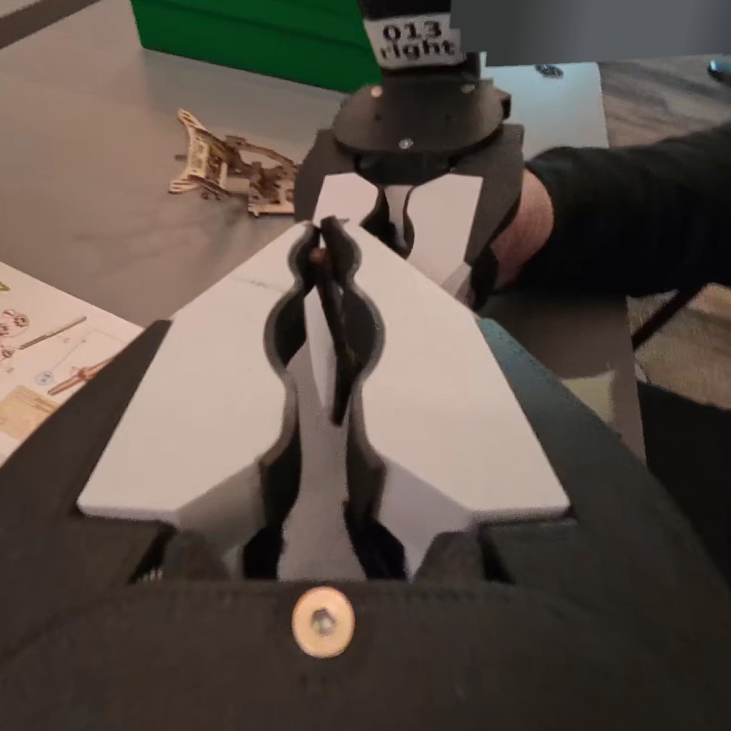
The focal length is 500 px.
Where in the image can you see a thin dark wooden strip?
(337,331)

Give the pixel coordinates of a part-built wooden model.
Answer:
(228,174)

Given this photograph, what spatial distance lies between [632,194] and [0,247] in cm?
38.2

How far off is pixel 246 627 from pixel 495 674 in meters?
0.024

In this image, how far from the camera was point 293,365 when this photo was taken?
0.286m

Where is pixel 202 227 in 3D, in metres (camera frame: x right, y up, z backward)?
(-0.115, 0.098, -0.326)

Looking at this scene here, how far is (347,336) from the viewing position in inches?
4.38

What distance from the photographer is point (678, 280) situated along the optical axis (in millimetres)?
331

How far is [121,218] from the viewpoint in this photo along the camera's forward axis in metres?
0.314

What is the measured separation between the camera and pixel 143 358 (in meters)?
0.084

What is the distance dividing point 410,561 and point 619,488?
0.034 metres

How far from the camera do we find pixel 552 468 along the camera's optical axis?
2.91 inches

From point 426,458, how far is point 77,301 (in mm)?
273

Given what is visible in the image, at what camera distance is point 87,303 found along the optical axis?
276 millimetres

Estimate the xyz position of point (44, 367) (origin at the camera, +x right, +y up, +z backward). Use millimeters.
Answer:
(-168, 1, -250)

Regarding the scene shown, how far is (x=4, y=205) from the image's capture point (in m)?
0.299
